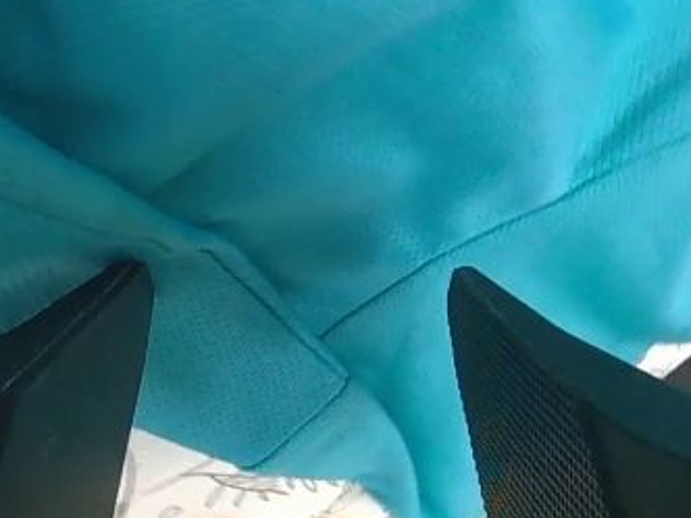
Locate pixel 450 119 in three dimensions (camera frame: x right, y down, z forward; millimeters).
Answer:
(18, -24, 142)

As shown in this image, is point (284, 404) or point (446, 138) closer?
point (446, 138)

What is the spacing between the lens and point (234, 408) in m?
0.162

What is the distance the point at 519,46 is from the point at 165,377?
3.39 inches

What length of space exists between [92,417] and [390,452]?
0.091 meters

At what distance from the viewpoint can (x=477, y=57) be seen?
0.446 ft

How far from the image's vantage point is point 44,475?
95 millimetres

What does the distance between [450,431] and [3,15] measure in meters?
0.139

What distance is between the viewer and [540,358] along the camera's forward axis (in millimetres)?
100

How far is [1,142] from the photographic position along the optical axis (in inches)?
4.15

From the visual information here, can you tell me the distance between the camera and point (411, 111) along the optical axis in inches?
5.45

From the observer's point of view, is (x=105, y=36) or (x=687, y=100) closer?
(x=105, y=36)

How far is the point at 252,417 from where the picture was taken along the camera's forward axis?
0.165m

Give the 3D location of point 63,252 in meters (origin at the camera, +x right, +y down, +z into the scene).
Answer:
(-0.044, -0.001, 0.125)

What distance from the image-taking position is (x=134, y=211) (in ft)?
0.412

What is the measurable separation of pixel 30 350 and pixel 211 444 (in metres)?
0.071

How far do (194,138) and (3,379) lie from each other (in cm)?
5.0

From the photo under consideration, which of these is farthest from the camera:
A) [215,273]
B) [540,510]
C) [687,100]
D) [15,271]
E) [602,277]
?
[602,277]

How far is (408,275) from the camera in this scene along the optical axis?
0.535 feet

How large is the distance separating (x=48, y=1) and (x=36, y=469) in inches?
2.35

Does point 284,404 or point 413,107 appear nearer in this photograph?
point 413,107

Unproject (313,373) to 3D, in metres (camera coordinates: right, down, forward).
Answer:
(-0.007, 0.022, 0.164)

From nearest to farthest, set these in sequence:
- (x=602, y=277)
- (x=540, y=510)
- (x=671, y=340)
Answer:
1. (x=540, y=510)
2. (x=602, y=277)
3. (x=671, y=340)
